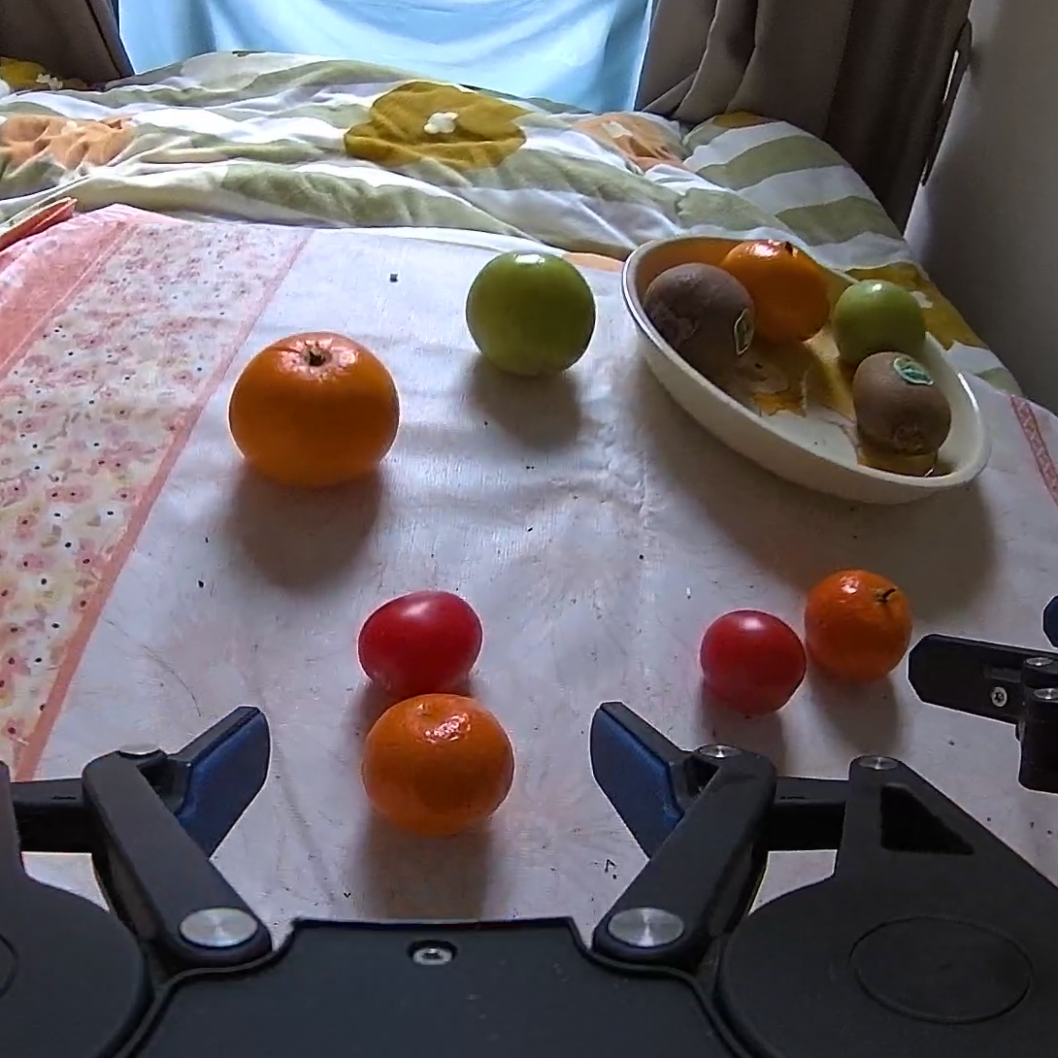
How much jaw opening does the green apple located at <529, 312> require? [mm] 56 mm
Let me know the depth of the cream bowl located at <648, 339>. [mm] 283 mm
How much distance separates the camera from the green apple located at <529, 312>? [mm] 282 mm
